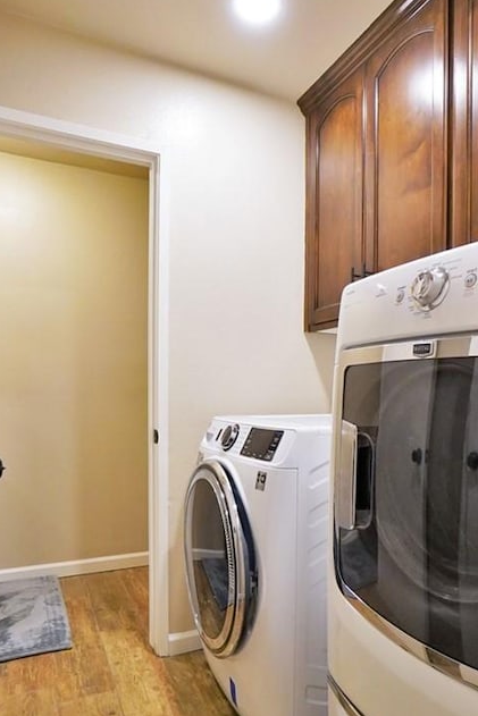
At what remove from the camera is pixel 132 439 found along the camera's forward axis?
321cm

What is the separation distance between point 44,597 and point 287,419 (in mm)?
1831

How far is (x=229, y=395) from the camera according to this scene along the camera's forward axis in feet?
7.34

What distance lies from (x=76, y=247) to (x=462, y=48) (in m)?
2.35

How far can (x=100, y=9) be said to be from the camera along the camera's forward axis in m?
1.92

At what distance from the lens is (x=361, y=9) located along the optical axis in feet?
6.01

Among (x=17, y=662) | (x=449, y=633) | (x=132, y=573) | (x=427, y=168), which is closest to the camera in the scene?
(x=449, y=633)

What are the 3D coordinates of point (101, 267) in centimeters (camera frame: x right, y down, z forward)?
(-85, -55, 320)

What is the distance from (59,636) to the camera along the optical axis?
7.20ft

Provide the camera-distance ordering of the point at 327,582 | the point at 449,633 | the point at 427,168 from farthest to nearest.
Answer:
the point at 427,168 → the point at 327,582 → the point at 449,633

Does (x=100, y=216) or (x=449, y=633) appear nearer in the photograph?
(x=449, y=633)

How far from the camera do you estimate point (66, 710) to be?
1667 mm

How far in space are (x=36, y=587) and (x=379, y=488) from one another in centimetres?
250

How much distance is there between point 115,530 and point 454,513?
2.72 meters

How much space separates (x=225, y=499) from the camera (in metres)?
1.52

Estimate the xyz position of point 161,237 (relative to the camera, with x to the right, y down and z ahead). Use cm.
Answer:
(-32, -50, 215)

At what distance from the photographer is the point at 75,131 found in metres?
2.04

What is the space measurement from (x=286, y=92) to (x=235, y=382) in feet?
4.50

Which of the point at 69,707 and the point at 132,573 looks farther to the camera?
the point at 132,573

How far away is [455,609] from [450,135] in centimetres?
142

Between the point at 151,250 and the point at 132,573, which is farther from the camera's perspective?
the point at 132,573

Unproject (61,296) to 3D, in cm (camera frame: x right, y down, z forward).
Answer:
(-107, -36, 311)

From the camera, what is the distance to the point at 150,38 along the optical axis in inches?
80.7
